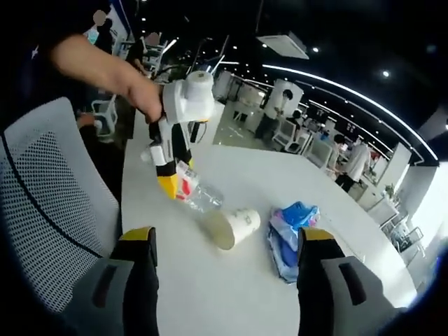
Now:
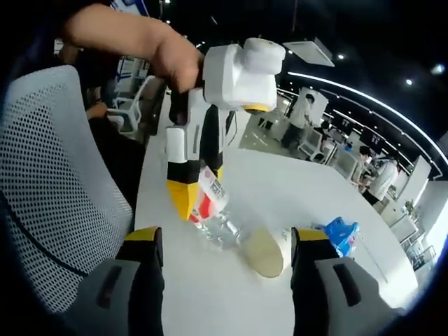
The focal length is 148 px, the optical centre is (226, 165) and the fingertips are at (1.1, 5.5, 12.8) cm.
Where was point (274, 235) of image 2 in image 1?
[227, 215]
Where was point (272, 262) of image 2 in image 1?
[227, 237]
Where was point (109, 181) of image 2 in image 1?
[100, 181]
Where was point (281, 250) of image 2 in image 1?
[232, 226]
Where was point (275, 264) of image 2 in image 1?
[229, 238]
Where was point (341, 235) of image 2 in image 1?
[301, 217]
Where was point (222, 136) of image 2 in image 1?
[187, 139]
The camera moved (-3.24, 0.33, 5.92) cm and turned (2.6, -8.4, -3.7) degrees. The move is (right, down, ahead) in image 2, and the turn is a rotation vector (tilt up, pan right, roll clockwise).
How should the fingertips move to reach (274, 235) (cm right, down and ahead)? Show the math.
Same point in image 1: (227, 215)
Lens distortion: too large to triangulate
Depth by eye: about 16.7 cm
Right of the camera: about 6.2 cm
Down from the camera: about 8.9 cm
From the fingertips = (right, down, depth) - fingertips = (6.2, 8.9, 16.7) - (1.1, 5.5, 12.8) = (5.1, 3.4, 3.9) cm
Between the fingers? no
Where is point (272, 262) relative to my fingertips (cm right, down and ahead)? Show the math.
Same point in image 1: (227, 237)
Lens distortion: too large to triangulate
Depth by eye: about 15.2 cm
Right of the camera: about 5.9 cm
Down from the camera: about 12.4 cm
From the fingertips = (right, down, depth) - fingertips = (5.9, 12.4, 15.2) - (1.1, 5.5, 12.8) = (4.8, 6.9, 2.4) cm
Between the fingers? no
